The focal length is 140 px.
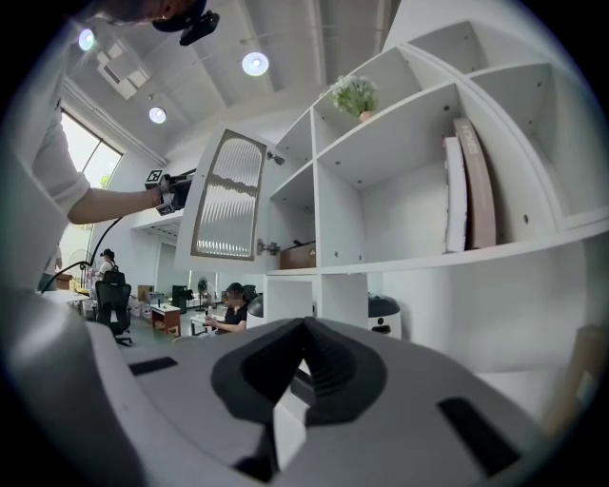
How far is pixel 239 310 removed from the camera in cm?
137.1

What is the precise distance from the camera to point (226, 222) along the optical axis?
0.45 meters

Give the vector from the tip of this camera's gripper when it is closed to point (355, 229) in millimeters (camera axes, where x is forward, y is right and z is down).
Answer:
(335, 166, -104)

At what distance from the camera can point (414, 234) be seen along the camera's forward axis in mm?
367

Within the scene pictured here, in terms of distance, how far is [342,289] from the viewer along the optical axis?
345 millimetres

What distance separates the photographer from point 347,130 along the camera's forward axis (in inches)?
20.51

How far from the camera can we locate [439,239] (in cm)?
30.9

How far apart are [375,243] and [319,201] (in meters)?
0.26

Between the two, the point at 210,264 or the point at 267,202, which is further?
the point at 267,202

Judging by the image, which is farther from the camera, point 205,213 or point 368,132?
point 205,213

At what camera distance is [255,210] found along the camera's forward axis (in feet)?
1.74

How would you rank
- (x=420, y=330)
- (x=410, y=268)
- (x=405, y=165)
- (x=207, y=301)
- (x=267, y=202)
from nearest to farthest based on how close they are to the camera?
(x=410, y=268) < (x=405, y=165) < (x=267, y=202) < (x=420, y=330) < (x=207, y=301)

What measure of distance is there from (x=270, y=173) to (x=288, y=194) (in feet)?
0.51

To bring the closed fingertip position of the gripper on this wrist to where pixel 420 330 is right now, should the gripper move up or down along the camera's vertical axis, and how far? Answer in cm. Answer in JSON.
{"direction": "down", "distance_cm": 56.2}

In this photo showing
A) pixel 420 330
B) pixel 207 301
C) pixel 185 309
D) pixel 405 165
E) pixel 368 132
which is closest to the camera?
pixel 368 132

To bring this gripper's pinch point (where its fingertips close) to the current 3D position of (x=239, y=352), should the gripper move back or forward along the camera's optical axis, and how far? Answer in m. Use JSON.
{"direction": "back", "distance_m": 0.050}

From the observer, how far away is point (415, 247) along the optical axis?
0.36 meters

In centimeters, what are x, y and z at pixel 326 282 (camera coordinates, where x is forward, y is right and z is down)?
(31.3, 4.8, 8.1)

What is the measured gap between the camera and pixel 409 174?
37.9cm

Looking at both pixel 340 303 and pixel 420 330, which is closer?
pixel 340 303

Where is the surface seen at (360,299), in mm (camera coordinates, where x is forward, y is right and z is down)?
(398, 163, 159)

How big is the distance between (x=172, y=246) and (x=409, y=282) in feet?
22.22

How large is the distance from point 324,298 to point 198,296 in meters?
6.73

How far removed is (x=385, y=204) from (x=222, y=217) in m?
0.56

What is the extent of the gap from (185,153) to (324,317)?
4.85 meters

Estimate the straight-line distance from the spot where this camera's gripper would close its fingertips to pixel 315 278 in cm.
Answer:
21.3

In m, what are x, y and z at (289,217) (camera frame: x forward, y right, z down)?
(0.629, -0.070, -0.127)
